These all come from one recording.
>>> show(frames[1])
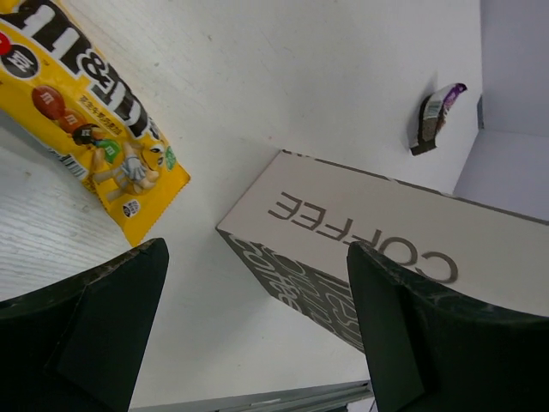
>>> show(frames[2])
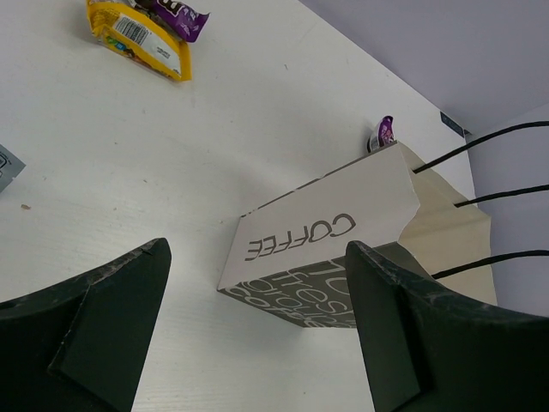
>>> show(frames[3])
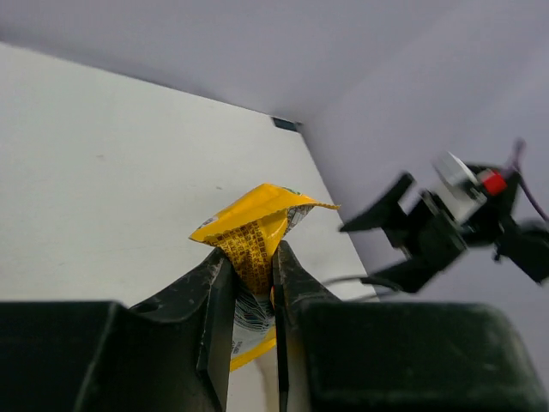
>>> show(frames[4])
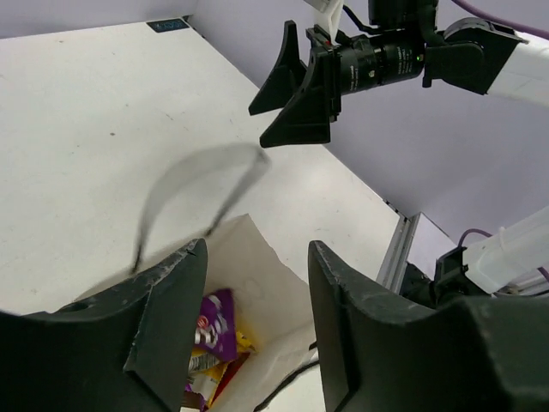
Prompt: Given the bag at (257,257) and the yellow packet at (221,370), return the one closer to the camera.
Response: The bag.

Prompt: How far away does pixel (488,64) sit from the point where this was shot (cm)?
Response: 33.9 centimeters.

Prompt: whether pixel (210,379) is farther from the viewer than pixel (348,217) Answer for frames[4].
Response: Nope.

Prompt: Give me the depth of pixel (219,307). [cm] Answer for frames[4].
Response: 30.2 centimeters.

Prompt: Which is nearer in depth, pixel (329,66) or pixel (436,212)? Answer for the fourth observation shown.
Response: Pixel (329,66).

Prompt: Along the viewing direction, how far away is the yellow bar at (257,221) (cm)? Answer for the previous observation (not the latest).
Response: 12.1 centimeters.

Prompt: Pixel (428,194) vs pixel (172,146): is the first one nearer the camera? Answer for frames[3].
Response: Yep.

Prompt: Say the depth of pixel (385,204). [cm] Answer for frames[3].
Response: 47.1 centimeters.

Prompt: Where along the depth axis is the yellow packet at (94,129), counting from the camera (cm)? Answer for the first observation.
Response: 15.7 centimeters.

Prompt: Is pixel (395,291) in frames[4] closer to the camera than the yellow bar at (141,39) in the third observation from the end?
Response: Nope.

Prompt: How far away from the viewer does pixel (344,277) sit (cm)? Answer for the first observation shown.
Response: 19.9 centimeters.

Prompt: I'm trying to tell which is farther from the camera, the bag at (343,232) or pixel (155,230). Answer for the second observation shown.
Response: Pixel (155,230).

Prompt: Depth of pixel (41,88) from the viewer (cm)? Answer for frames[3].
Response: 45.4 centimeters.

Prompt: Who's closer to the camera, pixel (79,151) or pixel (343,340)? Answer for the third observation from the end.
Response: Pixel (79,151).

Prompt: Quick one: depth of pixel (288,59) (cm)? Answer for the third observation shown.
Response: 71.4 centimeters.

